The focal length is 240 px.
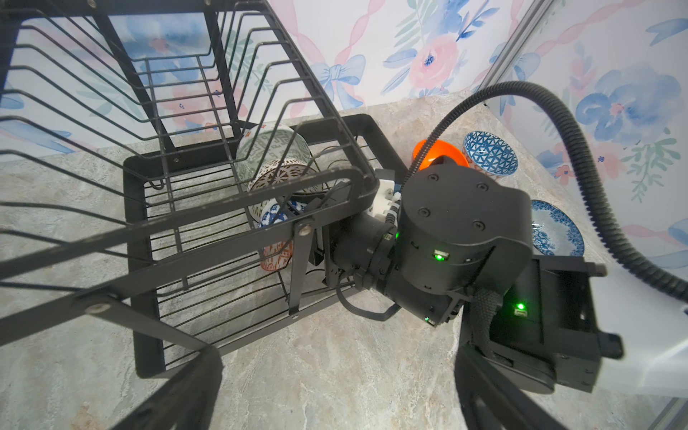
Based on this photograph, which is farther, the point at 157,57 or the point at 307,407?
the point at 157,57

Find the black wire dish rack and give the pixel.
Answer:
(133, 223)

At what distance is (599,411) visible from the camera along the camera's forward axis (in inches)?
13.55

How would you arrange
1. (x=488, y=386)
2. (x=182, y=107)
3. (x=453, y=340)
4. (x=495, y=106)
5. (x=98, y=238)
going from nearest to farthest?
1. (x=488, y=386)
2. (x=98, y=238)
3. (x=453, y=340)
4. (x=182, y=107)
5. (x=495, y=106)

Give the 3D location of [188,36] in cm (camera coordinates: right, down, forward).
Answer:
(-23.1, -26.7, 37.1)

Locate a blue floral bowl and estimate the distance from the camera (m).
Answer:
(554, 227), 0.460 m

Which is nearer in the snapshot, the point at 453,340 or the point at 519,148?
the point at 453,340

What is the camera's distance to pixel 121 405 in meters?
0.27

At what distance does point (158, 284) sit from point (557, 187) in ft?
2.50

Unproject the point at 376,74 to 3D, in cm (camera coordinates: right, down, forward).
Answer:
(8.9, -32.1, 56.2)

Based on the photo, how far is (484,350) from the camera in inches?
6.22

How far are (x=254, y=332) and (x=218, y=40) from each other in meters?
0.33

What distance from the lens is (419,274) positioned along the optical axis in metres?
0.15

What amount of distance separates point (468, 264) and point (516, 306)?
0.220ft

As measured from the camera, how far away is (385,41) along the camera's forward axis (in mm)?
509

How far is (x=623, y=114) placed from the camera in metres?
0.51

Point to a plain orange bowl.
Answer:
(435, 152)

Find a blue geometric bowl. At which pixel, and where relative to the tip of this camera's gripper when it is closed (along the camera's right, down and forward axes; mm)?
[490,152], offset (344, -196, 448)

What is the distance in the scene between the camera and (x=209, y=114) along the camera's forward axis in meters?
0.47

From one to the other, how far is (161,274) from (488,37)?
0.82 metres

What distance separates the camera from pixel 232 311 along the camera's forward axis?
0.33 metres
